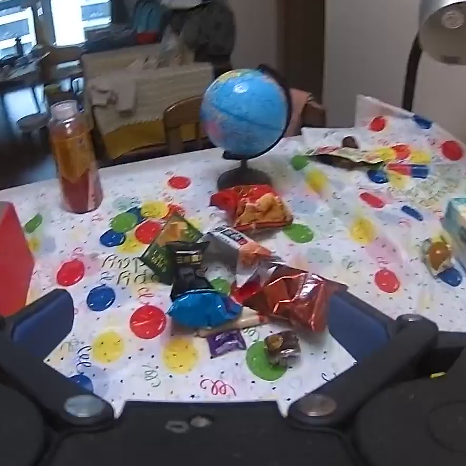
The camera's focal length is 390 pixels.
Which way in the image, up or down, should the robot move the globe to put it at the shiny brown snack bag at (x=296, y=295)? Down
For moving the shiny brown snack bag at (x=296, y=295) to the black stand at (x=414, y=60), state the direction in the image: up or down. Up
To be at the black stand at (x=414, y=60), must the shiny brown snack bag at (x=296, y=295) go farther from the camera or closer to it? Farther
The shiny brown snack bag at (x=296, y=295) stays put; if you carried the black stand at (x=414, y=60) there, would you move it right or left across the image? Left
Getting the black stand at (x=414, y=60) to the globe means moving it which way on screen, right or left? Left
Does the globe have a width smaller than 3 in? No
